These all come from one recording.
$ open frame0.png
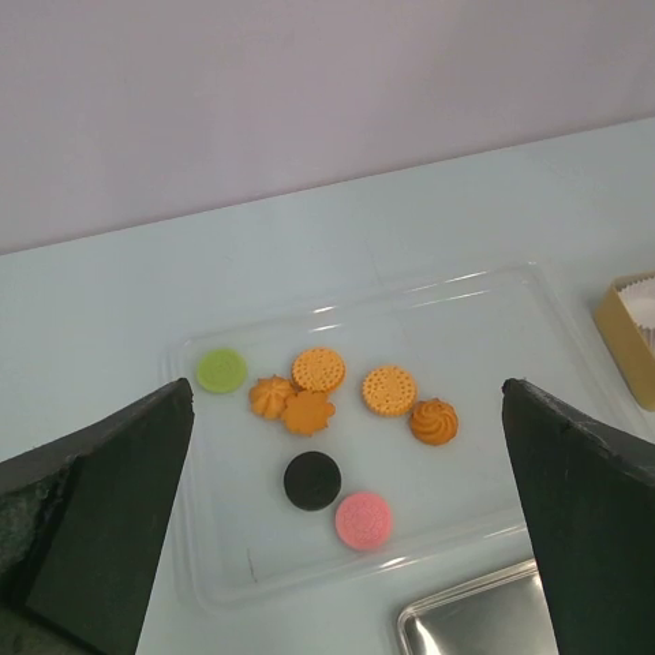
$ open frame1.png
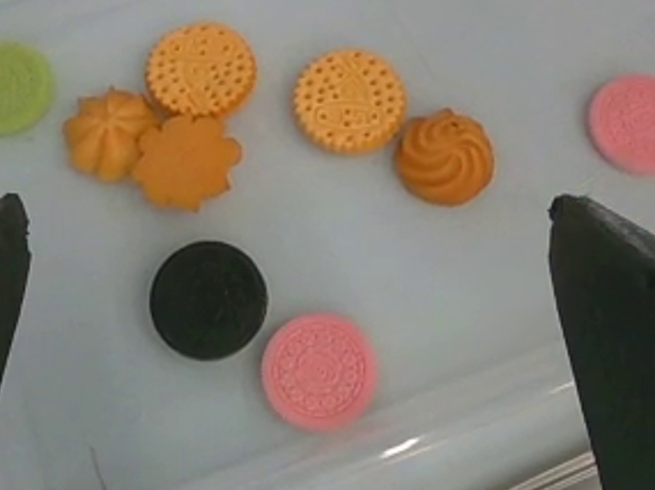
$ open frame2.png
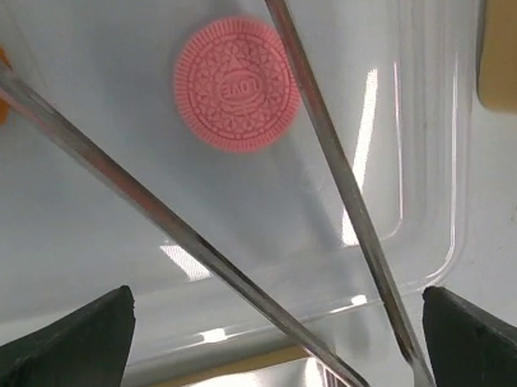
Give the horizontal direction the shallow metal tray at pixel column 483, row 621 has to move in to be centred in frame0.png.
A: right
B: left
B
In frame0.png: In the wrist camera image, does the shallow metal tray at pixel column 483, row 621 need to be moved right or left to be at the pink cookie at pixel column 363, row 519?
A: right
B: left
B
